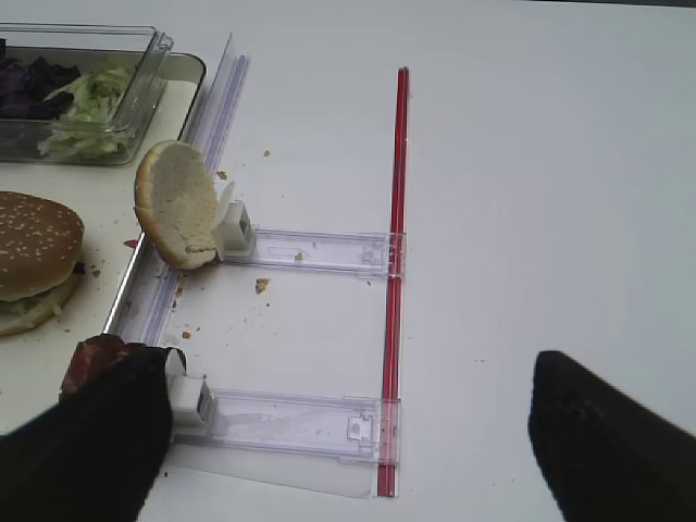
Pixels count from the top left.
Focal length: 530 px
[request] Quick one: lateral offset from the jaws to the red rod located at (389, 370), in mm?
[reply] right: 27
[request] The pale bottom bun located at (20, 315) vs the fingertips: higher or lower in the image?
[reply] higher
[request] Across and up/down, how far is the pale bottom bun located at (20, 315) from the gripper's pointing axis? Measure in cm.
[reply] left: 21 / down: 10
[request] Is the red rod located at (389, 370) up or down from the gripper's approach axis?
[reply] down
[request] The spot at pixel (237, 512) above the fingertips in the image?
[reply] no
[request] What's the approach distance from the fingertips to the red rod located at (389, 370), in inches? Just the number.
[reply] 8
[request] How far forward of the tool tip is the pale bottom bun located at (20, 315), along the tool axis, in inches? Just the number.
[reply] 8
